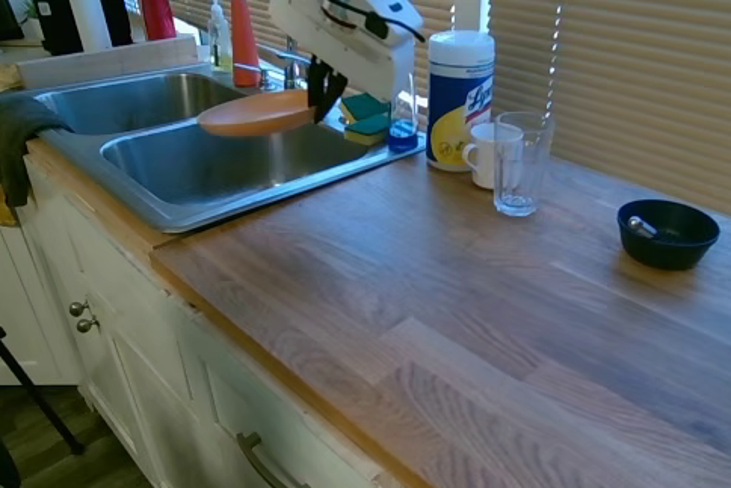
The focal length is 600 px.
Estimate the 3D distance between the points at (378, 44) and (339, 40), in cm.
6.4
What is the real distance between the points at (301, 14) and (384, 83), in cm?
13.6
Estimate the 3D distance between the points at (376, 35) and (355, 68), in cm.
6.6
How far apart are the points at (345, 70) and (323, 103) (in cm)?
7.0
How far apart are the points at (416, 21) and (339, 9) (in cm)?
8.8
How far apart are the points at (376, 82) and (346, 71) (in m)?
0.045
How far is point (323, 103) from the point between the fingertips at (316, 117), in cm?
3.8
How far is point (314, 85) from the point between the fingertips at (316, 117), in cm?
5.2
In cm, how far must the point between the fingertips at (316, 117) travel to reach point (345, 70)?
10.7
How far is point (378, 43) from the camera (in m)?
0.679
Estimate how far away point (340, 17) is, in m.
0.686
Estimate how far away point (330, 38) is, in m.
0.723
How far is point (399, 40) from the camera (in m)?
0.665
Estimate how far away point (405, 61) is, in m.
0.696
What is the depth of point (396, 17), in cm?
66.7
